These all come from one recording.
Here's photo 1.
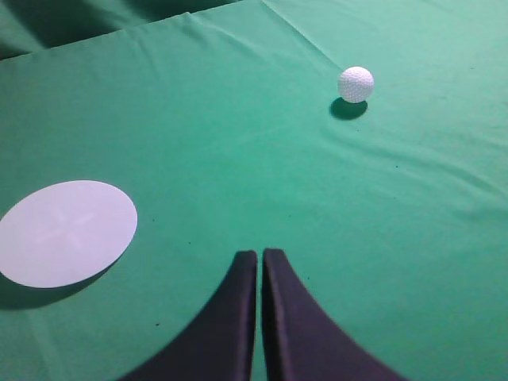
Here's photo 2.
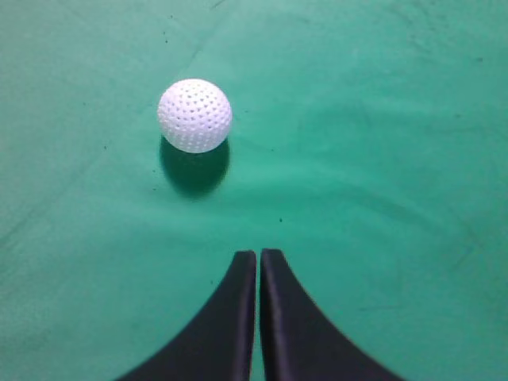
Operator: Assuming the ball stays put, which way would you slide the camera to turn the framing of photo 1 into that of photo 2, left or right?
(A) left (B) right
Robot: B
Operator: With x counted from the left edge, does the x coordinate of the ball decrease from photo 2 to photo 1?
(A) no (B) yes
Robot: A
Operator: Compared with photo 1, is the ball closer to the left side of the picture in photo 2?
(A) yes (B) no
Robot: A
